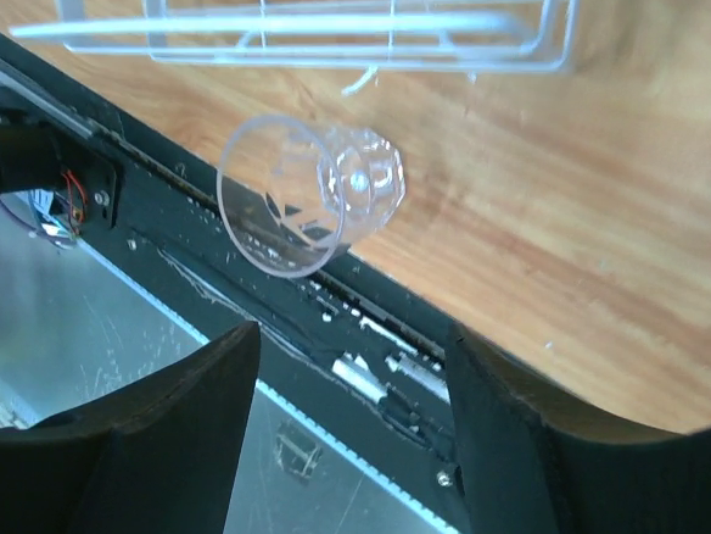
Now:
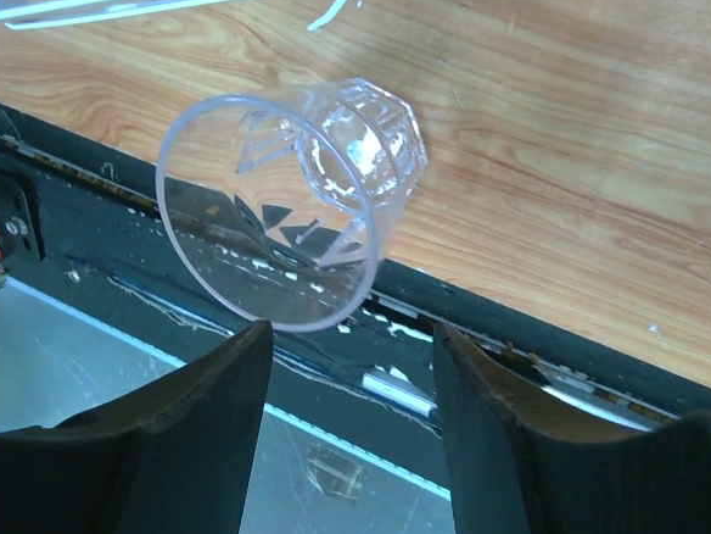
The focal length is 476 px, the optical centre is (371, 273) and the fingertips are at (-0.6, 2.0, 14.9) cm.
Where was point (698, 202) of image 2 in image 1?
[580, 249]
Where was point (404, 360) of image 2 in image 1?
[368, 351]
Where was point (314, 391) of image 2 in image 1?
[294, 369]
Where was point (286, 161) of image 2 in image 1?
[308, 175]
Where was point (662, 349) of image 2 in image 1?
[555, 363]
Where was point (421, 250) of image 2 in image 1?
[393, 262]
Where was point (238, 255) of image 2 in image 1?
[259, 243]
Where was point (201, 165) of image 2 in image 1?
[248, 167]
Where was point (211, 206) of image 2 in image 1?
[248, 205]
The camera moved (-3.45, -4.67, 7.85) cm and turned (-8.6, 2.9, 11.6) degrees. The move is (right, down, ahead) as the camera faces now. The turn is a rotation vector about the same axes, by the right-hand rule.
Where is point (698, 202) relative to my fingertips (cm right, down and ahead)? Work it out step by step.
Match in image 1: (580, 249)
Lens distortion: small
Corrected for the turn = (580, 249) rotated by (8.6, -2.9, -11.6) degrees = (541, 138)
Disparity in x = 541 - 698 = -157 px
Pixels from centre = 541 - 371 = 170 px
Depth = (focal length × move right - pixels from centre × move ahead) / disparity = (476 × (-3.45) - 170 × 7.85) / (-157) = (-1642.2 - 1334.5) / (-157) = -2976.7 / (-157) = 19.0 cm
Right of the camera ≈ 13.3 cm
Down from the camera ≈ -2.8 cm
Offset = (right, down, depth) - fingertips = (13.3, -2.8, 19.0) - (-0.6, 2.0, 14.9) = (13.9, -4.8, 4.1) cm
Between the fingers? no
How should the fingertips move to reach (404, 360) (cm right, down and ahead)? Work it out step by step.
Match in image 1: (368, 351)
Lens distortion: small
Corrected for the turn = (368, 351) rotated by (8.6, -2.9, -11.6) degrees = (353, 281)
Disparity in y = 281 - 360 = -79 px
Pixels from centre = 281 - 273 = 8 px
Depth = (focal length × move down - pixels from centre × move ahead) / disparity = (476 × (-4.67) - 8 × 7.85) / (-79) = (-2222.92 - 62.8) / (-79) = -2285.72 / (-79) = 28.9 cm
Right of the camera = (x - centre x) × depth / focal length = (404 - 371) × 28.9 / 476 = 2.0 cm
Down from the camera = (y - centre y) × depth / focal length = (360 - 273) × 28.9 / 476 = 5.3 cm
Offset = (right, down, depth) - fingertips = (2.0, 5.3, 28.9) - (-0.6, 2.0, 14.9) = (2.6, 3.3, 14.0) cm
Between the fingers? no
